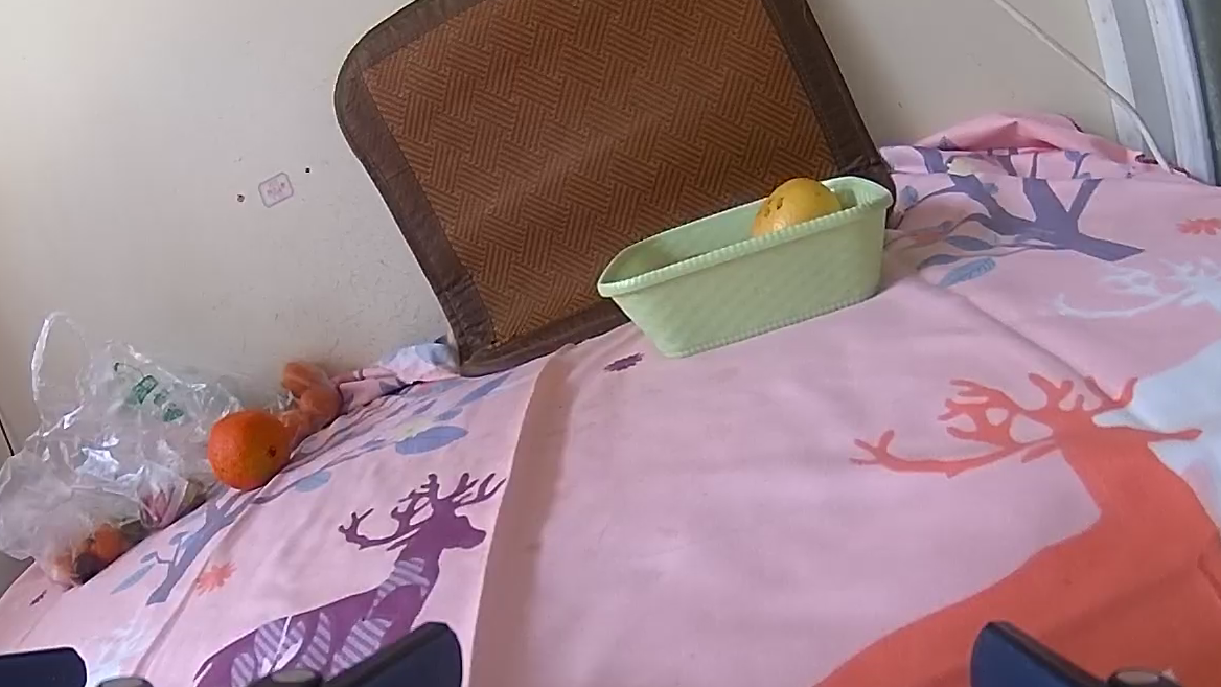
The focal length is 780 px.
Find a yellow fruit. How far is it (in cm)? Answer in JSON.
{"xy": [785, 200], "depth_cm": 49.2}
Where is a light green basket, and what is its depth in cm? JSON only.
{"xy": [698, 284], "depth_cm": 40.9}
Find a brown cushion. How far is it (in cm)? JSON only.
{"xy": [635, 72], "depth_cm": 57.2}
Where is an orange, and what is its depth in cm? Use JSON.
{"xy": [251, 445], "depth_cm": 51.2}
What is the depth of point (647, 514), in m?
0.295
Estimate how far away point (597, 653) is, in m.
0.236
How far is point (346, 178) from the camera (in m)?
0.608
